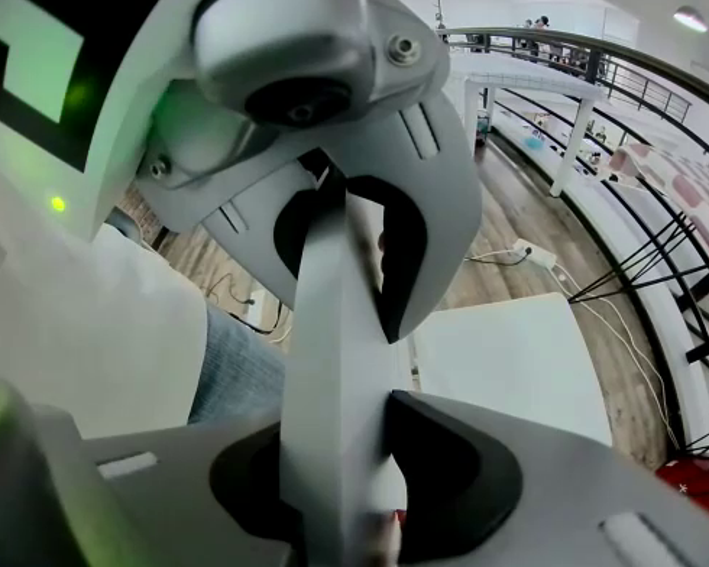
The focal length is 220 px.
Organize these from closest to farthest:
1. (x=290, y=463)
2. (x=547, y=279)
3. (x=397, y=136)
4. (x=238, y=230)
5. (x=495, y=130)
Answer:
(x=290, y=463), (x=397, y=136), (x=238, y=230), (x=547, y=279), (x=495, y=130)

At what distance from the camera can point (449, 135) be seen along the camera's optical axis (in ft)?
0.194

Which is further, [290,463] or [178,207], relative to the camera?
[178,207]

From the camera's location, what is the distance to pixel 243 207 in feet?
0.266

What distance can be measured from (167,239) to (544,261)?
309.4 cm

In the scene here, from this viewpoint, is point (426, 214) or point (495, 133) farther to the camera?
point (495, 133)

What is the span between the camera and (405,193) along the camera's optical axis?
0.236 ft

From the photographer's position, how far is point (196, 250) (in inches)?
63.08

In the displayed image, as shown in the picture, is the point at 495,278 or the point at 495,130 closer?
the point at 495,278

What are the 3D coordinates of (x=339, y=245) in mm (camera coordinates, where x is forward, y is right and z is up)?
(70, -5, 12)

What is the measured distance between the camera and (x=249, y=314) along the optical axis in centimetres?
111.5

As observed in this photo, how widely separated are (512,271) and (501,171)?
2.973 feet

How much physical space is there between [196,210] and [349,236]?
0.066 m

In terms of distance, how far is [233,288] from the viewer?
4.107 feet

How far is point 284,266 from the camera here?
0.099 m

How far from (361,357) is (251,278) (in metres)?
1.353

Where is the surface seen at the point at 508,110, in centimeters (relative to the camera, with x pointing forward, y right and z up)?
(141.2, 137.9, 158.5)

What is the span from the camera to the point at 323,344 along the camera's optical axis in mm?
54

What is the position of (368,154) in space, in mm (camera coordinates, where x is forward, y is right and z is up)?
(64, 4, 42)

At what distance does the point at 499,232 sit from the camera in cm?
102.4

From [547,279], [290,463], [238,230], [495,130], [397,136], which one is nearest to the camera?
[290,463]

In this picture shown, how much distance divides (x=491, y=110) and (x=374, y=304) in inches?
94.46

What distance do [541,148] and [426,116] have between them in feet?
6.891
